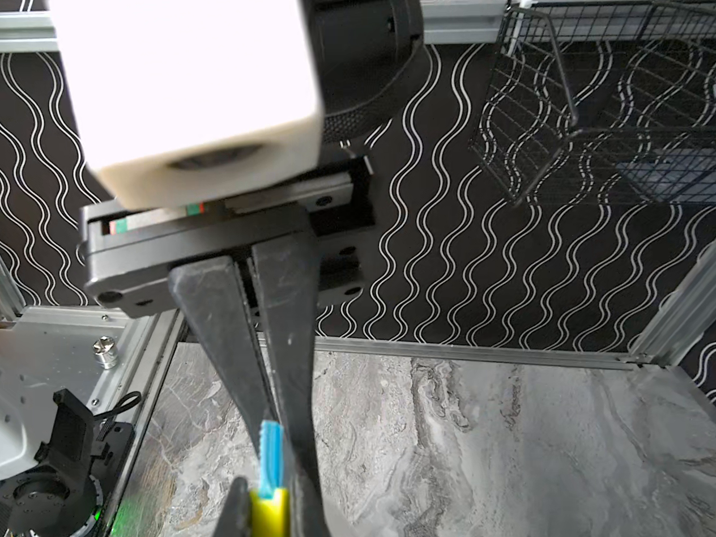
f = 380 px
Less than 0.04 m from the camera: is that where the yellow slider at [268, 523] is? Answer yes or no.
No

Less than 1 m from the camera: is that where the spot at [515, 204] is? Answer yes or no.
Yes

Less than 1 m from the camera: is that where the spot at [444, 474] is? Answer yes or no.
Yes

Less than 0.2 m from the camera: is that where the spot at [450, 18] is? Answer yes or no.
No

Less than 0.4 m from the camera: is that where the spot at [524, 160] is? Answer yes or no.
No

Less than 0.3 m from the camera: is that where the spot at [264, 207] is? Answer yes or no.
Yes

